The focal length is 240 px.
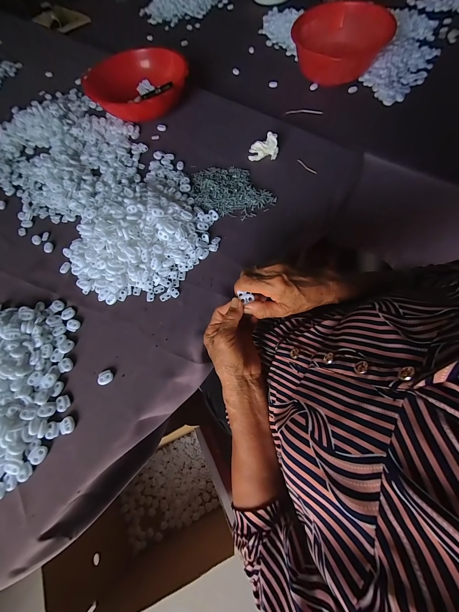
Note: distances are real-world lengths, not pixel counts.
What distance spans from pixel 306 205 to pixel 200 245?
0.803ft

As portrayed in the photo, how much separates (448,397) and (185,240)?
15.53 inches

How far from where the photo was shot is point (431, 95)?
2.024 feet

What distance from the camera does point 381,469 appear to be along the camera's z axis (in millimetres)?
147

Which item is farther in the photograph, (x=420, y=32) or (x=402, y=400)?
(x=420, y=32)

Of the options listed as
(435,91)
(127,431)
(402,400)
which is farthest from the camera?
(435,91)

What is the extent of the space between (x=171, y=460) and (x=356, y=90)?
1189 mm

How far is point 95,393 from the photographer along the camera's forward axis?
35.5 centimetres

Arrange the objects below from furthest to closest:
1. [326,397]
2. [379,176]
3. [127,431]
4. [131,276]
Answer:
[379,176] > [131,276] > [127,431] > [326,397]

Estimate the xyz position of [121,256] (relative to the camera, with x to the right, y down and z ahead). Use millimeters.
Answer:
(-186, -85, 411)

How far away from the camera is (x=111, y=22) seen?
2.952ft

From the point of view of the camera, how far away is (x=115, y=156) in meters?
0.546

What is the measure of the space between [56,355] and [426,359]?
0.465 m

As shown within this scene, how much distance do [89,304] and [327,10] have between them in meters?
0.932

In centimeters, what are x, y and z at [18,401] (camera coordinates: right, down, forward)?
(-30.2, 13.7, 34.1)

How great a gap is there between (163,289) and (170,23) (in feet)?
3.676

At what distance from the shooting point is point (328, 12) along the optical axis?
2.013 ft

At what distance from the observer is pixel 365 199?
24.01 inches

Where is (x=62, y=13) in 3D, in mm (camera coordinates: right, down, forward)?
(-657, -1151, 937)

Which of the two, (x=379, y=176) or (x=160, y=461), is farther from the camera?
(x=160, y=461)

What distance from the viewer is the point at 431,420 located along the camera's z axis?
14.3 centimetres

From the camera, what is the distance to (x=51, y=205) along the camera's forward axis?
50.4 cm

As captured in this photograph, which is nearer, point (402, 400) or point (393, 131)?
point (402, 400)
